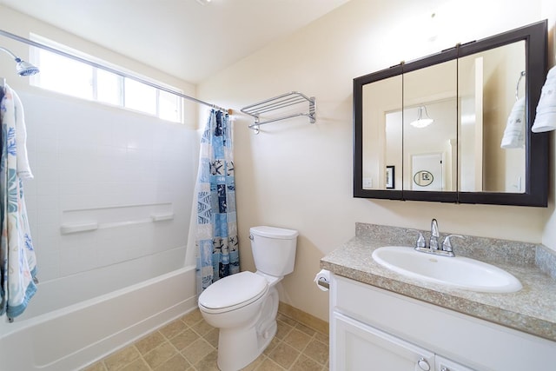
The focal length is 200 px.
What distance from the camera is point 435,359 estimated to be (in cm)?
70

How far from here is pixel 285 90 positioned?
172 centimetres

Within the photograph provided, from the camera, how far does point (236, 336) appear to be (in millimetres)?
1283

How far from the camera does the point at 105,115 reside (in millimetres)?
1808

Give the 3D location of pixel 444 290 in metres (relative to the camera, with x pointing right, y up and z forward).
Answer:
(0.57, -0.36, 0.68)

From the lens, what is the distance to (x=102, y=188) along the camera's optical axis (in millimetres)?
1783

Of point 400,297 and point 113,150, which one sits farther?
point 113,150

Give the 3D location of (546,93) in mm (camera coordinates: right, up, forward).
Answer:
(916, 314, 684)

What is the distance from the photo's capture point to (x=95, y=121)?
1.75 meters

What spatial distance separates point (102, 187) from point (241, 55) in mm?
1769

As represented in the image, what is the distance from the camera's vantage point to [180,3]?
1.39 meters

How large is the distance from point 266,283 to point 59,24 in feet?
8.45

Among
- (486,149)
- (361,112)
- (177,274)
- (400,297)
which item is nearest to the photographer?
(400,297)

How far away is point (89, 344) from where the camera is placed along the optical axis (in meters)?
1.32

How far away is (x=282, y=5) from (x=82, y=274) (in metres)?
2.62

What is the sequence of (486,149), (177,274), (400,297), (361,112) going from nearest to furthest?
1. (400,297)
2. (486,149)
3. (361,112)
4. (177,274)

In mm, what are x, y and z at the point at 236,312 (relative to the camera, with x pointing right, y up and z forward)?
(-246, -756, 1196)

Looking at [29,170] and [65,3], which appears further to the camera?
[65,3]

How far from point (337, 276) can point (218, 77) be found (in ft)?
7.60

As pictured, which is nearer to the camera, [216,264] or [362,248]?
[362,248]

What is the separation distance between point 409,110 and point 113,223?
8.17 ft

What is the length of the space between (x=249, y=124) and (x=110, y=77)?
1.45m

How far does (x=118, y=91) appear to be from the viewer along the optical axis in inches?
80.2
